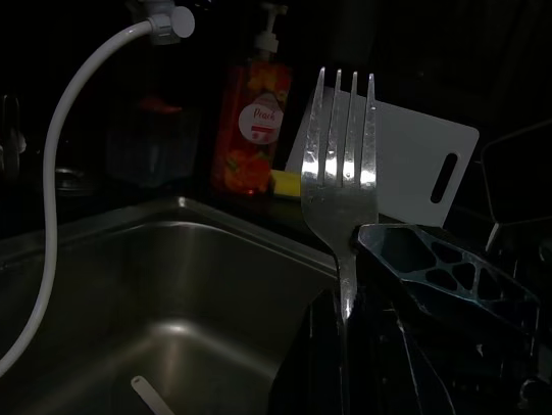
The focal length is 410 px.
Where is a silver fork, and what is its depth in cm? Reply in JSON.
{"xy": [338, 189], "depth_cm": 12.6}
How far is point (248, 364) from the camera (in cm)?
59.2
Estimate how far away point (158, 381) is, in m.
0.532
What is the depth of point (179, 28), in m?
0.389
